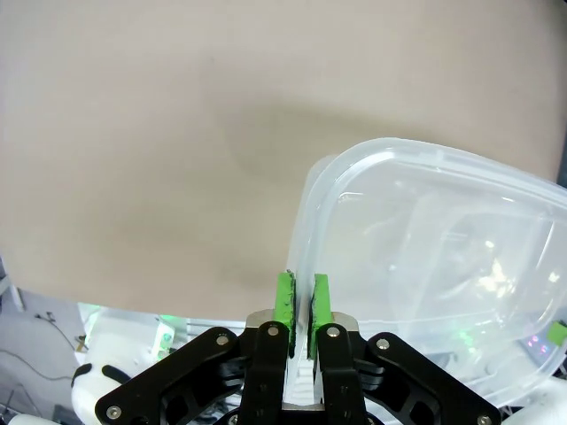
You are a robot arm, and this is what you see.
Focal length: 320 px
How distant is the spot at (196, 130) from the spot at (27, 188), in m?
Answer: Somewhere around 0.252 m.
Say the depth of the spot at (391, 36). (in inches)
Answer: Roughly 12.2 in.
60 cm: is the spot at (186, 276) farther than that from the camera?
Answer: no
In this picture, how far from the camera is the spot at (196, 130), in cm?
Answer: Maybe 33.2 cm.
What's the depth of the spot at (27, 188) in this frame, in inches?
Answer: The spot at (27, 188) sits about 13.0 in away.
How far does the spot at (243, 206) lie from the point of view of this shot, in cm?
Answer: About 37.2 cm.
